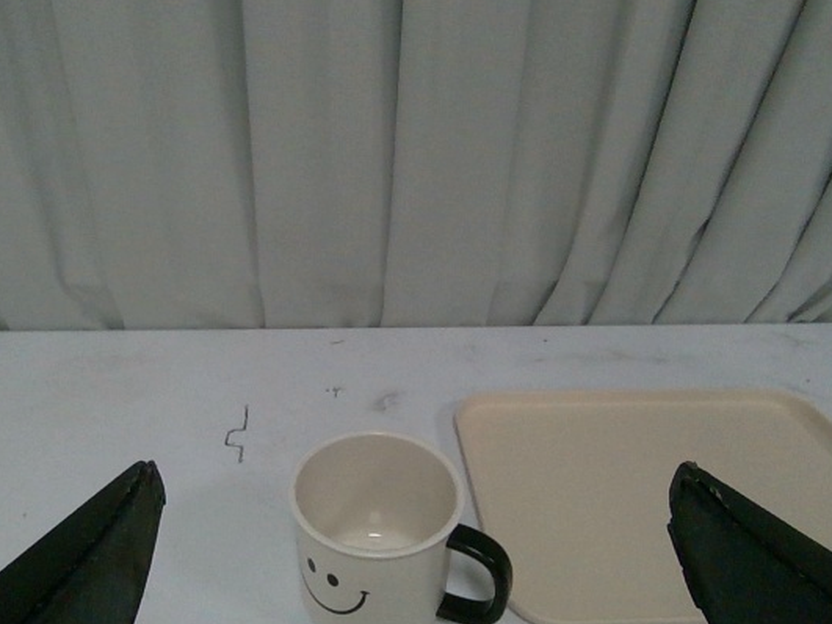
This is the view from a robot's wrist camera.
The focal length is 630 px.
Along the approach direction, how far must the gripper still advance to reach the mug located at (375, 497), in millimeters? 219 millimeters.
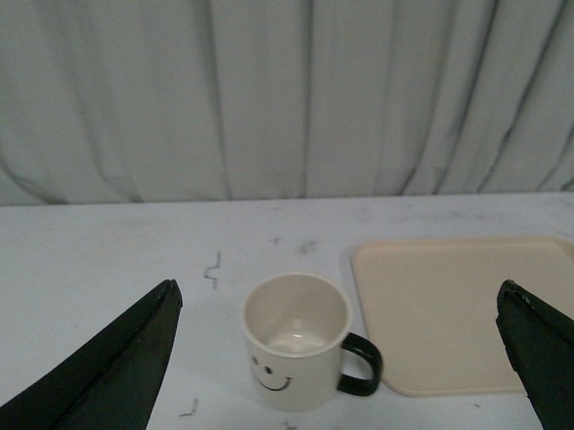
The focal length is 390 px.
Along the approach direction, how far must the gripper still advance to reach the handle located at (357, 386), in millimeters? 134 millimeters.
